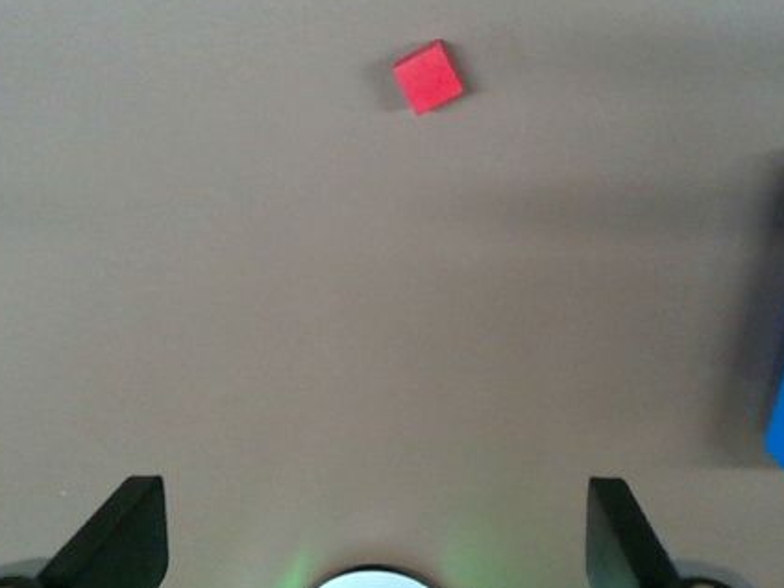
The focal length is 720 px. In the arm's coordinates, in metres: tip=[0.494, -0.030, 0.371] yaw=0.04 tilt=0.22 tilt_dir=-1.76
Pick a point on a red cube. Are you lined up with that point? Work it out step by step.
Red cube: at (428, 78)
Spot straight below the gripper: (434, 183)
Gap right in the picture ≈ -0.001 m
Gap up in the picture ≈ 0.077 m
Picture right, in the arm's axes = (cos(yaw), sin(yaw)) = (cos(0.04), sin(0.04)) = (0.999, 0.040)
Picture up, in the arm's axes = (-sin(yaw), cos(yaw)) = (-0.040, 0.999)
Move = gap right × picture right + gap up × picture up = -0.001 × (0.999, 0.040) + 0.077 × (-0.040, 0.999) = (-0.004, 0.077) m
New position = tip + move = (0.494, -0.030) + (-0.004, 0.077) = (0.490, 0.047) m
Length of the move = √((-0.004)² + 0.077²) = 0.077 m
Lined up (within 0.02 m)? 0.077 ≥ 0.02, so no
